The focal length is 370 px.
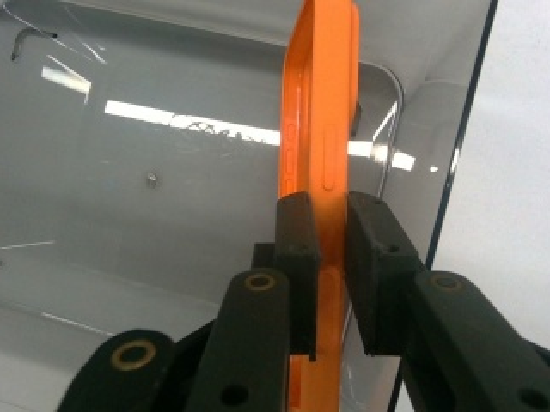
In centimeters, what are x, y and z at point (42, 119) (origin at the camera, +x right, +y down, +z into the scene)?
(-12.4, -4.6, 20.4)

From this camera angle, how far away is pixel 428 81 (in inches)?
6.94

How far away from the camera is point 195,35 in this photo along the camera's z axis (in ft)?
0.63

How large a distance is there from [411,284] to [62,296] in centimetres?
19.2

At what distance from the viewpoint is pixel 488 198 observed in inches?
6.78

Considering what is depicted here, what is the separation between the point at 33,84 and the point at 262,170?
13.3 cm

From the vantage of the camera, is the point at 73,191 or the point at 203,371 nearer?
the point at 203,371

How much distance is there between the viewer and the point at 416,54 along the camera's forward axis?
0.18m

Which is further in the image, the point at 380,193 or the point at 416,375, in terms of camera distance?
the point at 380,193

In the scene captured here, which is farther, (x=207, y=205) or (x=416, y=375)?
(x=207, y=205)

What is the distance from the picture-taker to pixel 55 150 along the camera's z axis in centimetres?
20.3

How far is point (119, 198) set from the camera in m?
0.20

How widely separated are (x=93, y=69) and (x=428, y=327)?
0.21 metres

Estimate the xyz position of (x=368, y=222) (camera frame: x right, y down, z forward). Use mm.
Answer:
(21, 4, 84)

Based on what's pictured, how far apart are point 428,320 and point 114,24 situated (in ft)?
0.69

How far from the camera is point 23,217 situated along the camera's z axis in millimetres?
205

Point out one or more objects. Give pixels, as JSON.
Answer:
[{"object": "orange case", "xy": [320, 129]}]

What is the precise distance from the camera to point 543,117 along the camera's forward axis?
169 mm
